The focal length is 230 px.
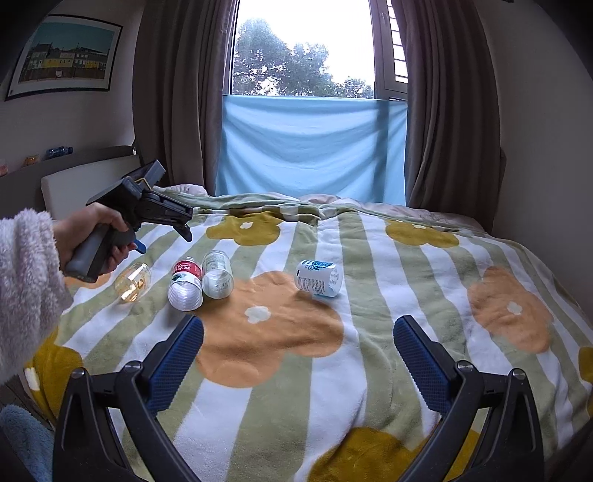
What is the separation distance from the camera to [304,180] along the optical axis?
1221mm

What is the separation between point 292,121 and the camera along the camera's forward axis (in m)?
1.095

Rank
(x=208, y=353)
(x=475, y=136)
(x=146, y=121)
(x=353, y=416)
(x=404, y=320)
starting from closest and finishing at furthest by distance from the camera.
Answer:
(x=404, y=320)
(x=353, y=416)
(x=208, y=353)
(x=475, y=136)
(x=146, y=121)

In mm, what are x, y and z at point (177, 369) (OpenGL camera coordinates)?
(-52, -50, -80)

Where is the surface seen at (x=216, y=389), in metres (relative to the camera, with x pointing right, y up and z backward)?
(-0.101, -0.172, -0.238)

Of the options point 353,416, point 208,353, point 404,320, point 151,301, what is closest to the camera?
point 404,320

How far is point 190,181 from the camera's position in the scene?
1.077 meters

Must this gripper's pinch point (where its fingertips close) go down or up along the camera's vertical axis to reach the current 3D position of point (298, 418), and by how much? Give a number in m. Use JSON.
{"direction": "down", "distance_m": 0.146}

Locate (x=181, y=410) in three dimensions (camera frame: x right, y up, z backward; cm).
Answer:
(-13.8, -18.8, -19.8)

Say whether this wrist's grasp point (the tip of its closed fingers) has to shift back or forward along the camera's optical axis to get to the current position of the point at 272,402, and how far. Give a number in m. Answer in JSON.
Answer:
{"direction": "forward", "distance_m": 0.096}

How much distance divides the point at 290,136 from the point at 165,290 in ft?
3.401

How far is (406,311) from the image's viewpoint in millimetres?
376

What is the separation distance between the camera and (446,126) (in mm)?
815

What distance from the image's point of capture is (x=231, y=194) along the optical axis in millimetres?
1302

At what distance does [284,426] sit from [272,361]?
4.10 inches

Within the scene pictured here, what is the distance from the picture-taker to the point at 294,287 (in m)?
0.455

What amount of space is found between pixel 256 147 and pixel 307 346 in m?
1.152

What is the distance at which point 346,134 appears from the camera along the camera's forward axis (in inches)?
43.19

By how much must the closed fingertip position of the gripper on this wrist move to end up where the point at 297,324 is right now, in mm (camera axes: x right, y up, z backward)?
(-1, -76, -219)

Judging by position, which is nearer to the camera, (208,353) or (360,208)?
(208,353)

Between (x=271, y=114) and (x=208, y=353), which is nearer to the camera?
(x=208, y=353)

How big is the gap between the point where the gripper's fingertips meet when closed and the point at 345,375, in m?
0.184

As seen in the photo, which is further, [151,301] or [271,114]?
[271,114]

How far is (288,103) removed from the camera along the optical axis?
1053 millimetres

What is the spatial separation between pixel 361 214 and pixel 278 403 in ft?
2.153

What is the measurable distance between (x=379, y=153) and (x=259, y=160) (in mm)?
676

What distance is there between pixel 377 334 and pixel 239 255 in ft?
1.261
